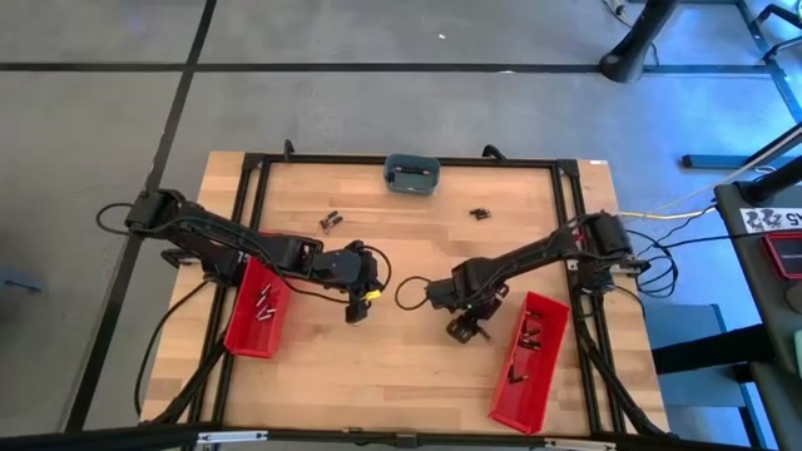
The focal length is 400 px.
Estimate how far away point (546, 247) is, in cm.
70.6
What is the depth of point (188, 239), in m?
0.793
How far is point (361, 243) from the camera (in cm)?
89.6
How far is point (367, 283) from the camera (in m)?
0.866
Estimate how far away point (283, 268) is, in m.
0.745
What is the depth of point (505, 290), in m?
0.952
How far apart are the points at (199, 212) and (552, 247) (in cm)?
61.4
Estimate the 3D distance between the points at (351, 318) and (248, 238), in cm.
26.1
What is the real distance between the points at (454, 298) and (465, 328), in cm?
9.9
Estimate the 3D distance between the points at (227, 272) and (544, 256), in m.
0.685
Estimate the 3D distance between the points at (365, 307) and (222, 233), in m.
0.311
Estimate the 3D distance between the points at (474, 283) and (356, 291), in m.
0.254
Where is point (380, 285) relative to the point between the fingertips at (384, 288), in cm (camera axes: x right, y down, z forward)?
-0.8, -1.1, -1.5
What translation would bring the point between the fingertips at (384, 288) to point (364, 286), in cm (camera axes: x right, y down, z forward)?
-4.0, -1.6, -6.9
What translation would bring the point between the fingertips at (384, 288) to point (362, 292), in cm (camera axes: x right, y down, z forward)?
-4.2, -0.4, -7.8
